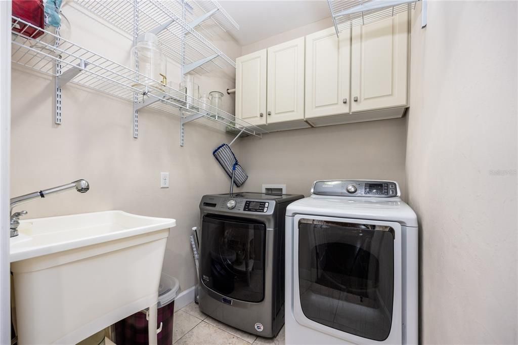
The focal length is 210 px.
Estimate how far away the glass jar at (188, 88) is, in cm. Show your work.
Edge pixels: (184, 75), (198, 99)
True size ≈ 21.8 cm
Size in pixels = √((198 - 184)² + (99 - 75)²) = 28 px
Depth = focal length × true size / size in pixels = 210 × 21.8 / 28 = 163.5 cm
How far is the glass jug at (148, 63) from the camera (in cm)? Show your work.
Edge pixels: (147, 32), (148, 87)
True size ≈ 37.5 cm
Size in pixels = √((148 - 147)² + (87 - 32)²) = 55 px
Depth = focal length × true size / size in pixels = 210 × 37.5 / 55 = 143.2 cm
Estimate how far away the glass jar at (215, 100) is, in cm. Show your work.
Edge pixels: (216, 90), (216, 108)
True size ≈ 15.8 cm
Size in pixels = 108 - 90 = 18 px
Depth = focal length × true size / size in pixels = 210 × 15.8 / 18 = 184.3 cm
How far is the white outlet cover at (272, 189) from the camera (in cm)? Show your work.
Edge pixels: (261, 189), (286, 189)
True size ≈ 26.7 cm
Size in pixels = 286 - 261 = 25 px
Depth = focal length × true size / size in pixels = 210 × 26.7 / 25 = 224.3 cm
